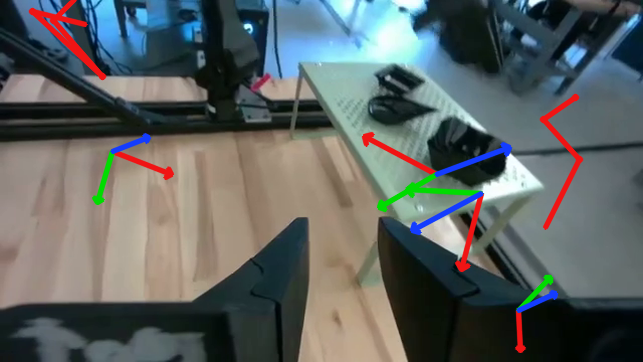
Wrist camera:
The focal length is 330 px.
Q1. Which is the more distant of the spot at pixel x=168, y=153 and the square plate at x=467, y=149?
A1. spot at pixel x=168, y=153

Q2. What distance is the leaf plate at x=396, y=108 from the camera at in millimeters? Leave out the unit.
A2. 445

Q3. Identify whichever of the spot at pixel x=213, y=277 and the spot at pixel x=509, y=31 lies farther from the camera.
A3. spot at pixel x=509, y=31

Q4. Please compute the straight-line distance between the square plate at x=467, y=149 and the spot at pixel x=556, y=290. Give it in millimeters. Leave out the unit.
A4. 1620

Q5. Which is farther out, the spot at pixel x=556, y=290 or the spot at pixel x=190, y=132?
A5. spot at pixel x=556, y=290

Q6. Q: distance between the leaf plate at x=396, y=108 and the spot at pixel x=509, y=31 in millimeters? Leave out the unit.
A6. 3684

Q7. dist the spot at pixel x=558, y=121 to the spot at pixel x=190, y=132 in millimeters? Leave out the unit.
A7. 3326

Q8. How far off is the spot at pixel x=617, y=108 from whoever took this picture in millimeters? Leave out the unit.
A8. 3292

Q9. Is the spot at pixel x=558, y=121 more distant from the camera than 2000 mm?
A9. Yes.

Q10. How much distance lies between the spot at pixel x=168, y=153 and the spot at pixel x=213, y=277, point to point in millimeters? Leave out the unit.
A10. 239

